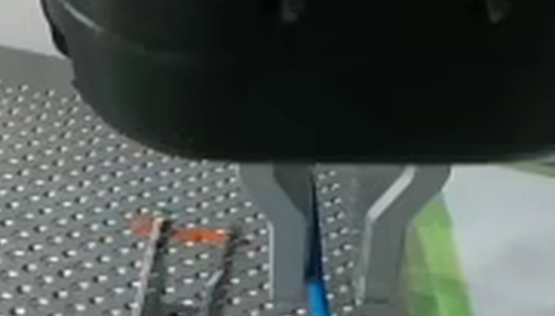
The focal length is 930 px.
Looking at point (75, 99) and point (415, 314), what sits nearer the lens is point (415, 314).
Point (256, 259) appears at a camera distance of 59 centimetres.
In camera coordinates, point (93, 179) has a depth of 63 centimetres.
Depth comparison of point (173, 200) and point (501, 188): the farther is point (501, 188).
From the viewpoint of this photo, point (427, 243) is 66 centimetres away.
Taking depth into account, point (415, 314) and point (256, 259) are 11 centimetres apart.
